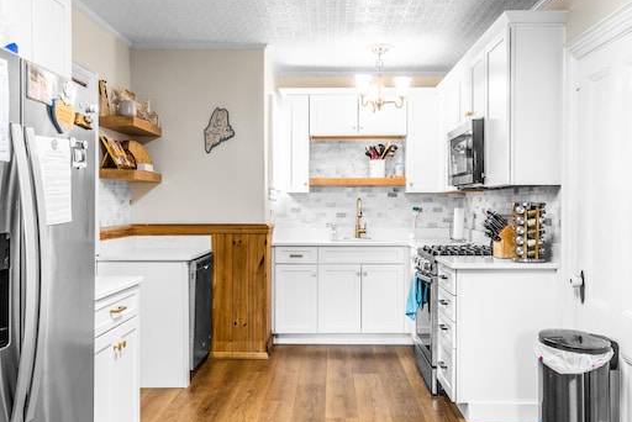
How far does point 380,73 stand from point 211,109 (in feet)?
5.49

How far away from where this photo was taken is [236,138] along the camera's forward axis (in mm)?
4561

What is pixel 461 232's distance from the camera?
4.94m

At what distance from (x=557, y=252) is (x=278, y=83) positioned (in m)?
3.24

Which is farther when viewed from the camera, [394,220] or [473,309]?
[394,220]

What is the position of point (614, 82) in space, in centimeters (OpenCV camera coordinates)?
(139, -60, 258)

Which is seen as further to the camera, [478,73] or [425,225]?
[425,225]

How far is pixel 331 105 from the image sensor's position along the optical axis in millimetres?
5137

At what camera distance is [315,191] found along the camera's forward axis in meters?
5.47

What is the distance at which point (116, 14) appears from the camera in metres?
3.80

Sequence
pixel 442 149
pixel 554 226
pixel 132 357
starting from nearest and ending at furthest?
pixel 132 357, pixel 554 226, pixel 442 149

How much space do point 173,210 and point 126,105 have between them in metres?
0.98

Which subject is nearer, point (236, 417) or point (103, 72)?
point (236, 417)

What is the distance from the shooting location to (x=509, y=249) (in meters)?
3.38

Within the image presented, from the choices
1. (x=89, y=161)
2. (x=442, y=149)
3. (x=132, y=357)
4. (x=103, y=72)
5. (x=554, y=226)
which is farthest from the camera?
(x=442, y=149)

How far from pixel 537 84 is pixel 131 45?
313cm

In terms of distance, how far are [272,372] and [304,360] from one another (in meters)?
0.37

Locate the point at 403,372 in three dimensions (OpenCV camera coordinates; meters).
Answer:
(0.65, 1.20, 4.11)

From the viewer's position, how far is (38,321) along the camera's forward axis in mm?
1700

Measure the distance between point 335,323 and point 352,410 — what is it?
1527 mm

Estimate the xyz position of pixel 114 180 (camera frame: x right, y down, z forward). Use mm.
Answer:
(-1511, -226, 4206)

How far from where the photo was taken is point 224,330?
4.49m

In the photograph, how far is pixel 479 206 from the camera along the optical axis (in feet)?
15.4
